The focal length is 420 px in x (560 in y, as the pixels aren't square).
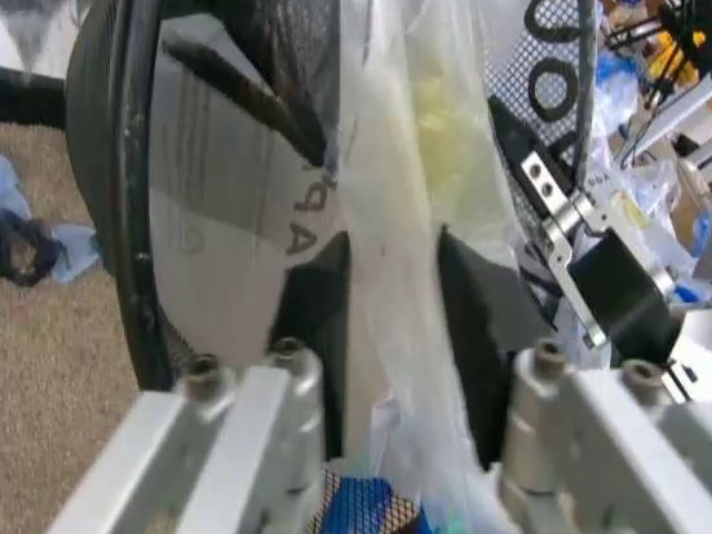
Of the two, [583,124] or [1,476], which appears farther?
[1,476]

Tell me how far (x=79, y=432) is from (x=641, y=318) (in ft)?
1.42

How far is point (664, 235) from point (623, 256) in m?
0.73

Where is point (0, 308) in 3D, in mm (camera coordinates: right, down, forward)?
(-314, 27, 373)

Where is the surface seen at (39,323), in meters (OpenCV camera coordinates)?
(-0.291, 0.039, 0.387)

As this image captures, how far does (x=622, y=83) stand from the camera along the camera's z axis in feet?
2.94

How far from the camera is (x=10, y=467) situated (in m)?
0.34

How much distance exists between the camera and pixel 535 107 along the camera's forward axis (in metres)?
0.24

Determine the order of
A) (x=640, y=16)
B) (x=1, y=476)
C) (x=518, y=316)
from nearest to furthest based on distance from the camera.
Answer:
1. (x=518, y=316)
2. (x=1, y=476)
3. (x=640, y=16)

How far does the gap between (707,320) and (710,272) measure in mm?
19

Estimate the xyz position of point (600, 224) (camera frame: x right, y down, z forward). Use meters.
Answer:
(0.128, -0.017, 0.217)

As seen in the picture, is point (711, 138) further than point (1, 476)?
Yes

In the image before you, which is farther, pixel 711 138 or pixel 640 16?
pixel 640 16

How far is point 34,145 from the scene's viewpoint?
43.5 cm

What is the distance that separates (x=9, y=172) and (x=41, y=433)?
193 mm

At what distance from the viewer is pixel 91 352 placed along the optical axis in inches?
15.93

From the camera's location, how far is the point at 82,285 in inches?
16.51

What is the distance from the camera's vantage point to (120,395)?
40.7 centimetres

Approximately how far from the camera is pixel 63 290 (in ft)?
1.34

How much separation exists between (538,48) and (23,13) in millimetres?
425

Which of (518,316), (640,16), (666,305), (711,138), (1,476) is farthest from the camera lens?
(640,16)

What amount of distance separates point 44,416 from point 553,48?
44.2cm

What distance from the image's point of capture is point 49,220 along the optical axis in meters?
0.42
